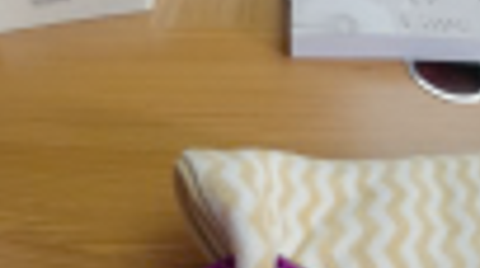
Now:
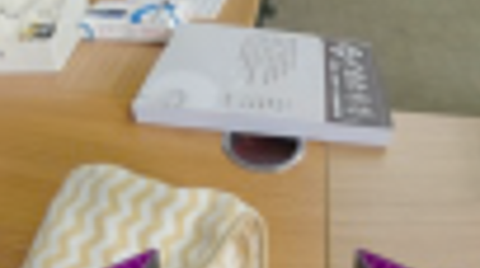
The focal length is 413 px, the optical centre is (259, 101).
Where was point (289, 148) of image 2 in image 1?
[475, 74]
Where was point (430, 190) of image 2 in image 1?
out of view
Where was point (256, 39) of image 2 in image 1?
out of view
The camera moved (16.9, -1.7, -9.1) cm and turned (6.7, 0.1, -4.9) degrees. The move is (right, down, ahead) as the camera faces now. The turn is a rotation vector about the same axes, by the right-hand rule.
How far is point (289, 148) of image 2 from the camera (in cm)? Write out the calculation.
Same point in image 1: (475, 74)
Lens distortion: too large to triangulate
Depth ≈ 43.2 cm
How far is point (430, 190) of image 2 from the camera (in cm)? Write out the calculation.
Same point in image 1: out of view, so can't triangulate
Depth ≈ 38.9 cm
